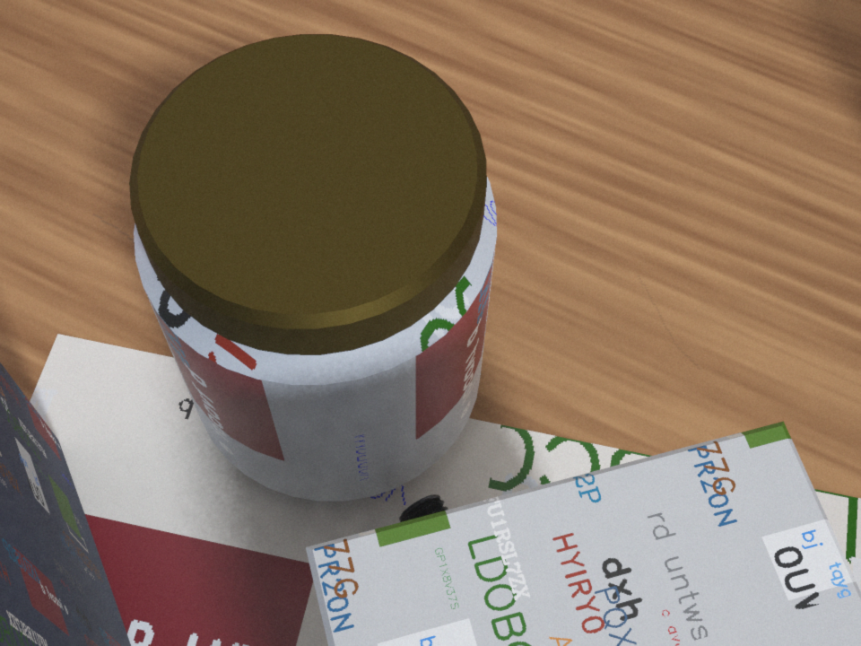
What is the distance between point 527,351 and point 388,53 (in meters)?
0.106

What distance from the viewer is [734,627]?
0.460 feet

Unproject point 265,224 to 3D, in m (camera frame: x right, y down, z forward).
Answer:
(-0.031, -0.019, 0.217)

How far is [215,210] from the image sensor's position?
0.716ft

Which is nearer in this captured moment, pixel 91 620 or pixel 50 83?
pixel 91 620

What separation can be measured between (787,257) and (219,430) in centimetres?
16.9

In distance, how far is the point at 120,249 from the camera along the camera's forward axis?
32.7 centimetres

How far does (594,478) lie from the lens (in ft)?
0.489

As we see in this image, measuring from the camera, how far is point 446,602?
0.141m

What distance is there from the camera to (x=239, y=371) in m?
0.224

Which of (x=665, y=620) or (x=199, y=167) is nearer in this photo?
(x=665, y=620)

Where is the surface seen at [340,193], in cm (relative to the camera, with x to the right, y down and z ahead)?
(-1.7, -2.5, 22.0)

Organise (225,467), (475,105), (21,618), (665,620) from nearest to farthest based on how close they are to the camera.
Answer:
(665,620) → (21,618) → (225,467) → (475,105)

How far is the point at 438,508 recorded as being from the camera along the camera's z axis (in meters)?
0.274

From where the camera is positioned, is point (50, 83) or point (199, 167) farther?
point (50, 83)

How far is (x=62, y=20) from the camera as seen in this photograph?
0.366m

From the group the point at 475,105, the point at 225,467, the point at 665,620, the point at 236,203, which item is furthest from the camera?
the point at 475,105

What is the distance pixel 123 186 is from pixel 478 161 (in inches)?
5.92

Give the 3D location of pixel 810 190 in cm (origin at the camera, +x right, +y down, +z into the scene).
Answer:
(11.3, -3.9, 33.8)

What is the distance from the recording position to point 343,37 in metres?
0.238

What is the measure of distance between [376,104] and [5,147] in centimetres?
16.2
